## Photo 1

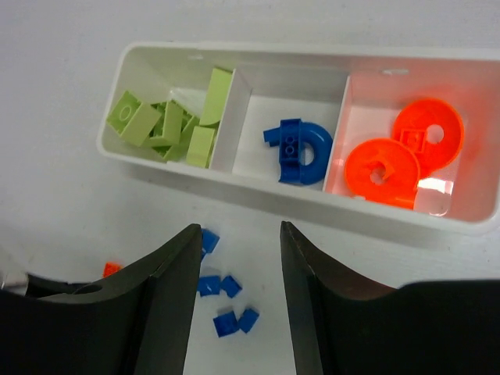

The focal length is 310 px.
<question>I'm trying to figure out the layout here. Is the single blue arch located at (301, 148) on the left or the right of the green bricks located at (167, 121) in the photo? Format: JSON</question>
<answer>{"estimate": "right"}</answer>
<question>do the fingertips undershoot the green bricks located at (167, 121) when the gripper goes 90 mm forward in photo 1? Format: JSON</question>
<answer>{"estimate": true}</answer>
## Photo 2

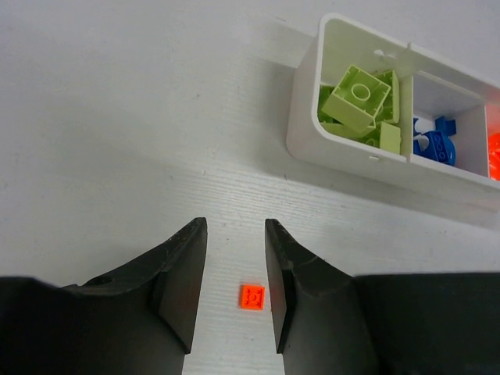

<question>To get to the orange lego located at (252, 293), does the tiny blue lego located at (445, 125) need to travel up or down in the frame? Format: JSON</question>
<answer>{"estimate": "down"}</answer>
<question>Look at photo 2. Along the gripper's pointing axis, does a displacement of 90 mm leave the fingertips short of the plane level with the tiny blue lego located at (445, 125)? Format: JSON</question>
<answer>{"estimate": true}</answer>
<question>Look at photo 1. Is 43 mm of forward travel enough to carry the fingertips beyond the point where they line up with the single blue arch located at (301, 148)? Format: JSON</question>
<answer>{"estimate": false}</answer>
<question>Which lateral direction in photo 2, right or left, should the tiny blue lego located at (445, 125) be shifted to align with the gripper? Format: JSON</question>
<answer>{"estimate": "left"}</answer>
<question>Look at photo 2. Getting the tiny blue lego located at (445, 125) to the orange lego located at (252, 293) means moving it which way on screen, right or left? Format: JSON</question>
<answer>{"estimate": "left"}</answer>
